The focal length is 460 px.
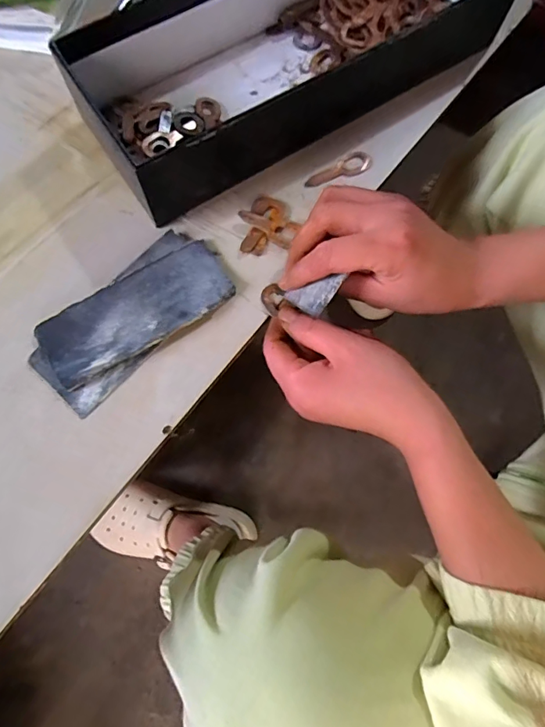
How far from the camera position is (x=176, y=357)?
1.047 ft

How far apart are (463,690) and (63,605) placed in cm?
61.7

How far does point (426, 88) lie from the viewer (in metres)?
0.379

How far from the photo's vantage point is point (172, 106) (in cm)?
36.8

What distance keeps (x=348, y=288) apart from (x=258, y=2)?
0.257 meters

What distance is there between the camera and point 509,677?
218 mm

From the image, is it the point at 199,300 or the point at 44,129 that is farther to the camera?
the point at 44,129

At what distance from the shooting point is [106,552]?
26.67 inches

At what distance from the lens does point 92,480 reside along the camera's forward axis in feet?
0.968

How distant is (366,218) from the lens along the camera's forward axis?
11.45 inches

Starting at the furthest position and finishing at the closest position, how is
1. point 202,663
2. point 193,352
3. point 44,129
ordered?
1. point 44,129
2. point 193,352
3. point 202,663

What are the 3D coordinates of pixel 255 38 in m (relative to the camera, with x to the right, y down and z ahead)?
(-0.014, -0.278, 0.390)

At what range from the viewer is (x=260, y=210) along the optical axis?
346 mm

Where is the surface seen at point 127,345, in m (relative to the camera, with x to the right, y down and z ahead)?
(-0.099, -0.013, 0.311)

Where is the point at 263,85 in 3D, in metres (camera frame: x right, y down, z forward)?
(-0.008, -0.232, 0.381)

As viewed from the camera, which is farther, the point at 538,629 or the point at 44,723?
the point at 44,723

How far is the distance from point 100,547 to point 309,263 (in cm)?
58.2

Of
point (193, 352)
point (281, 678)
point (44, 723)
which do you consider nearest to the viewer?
point (281, 678)

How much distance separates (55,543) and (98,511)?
30 millimetres

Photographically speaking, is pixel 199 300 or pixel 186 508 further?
pixel 186 508

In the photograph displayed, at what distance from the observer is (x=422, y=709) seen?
0.789 feet

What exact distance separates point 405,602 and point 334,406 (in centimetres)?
12.9
